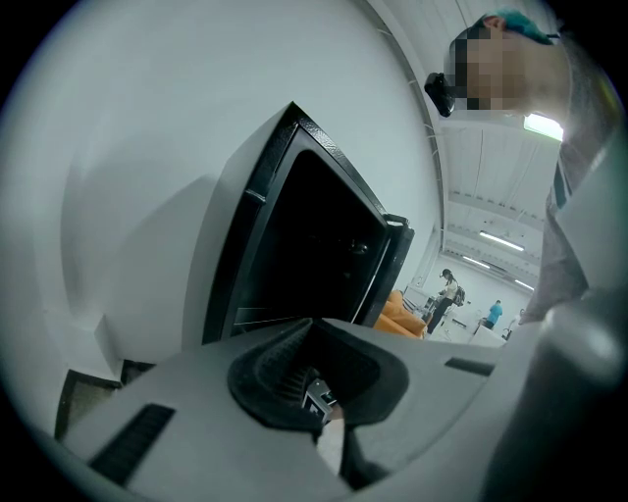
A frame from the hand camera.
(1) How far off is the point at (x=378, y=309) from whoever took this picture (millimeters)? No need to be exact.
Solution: 367 mm
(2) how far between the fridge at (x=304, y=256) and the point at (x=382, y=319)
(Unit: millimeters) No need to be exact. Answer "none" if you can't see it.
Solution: 1000 mm
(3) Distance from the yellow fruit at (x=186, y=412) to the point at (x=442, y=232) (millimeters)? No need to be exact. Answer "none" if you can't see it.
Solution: none
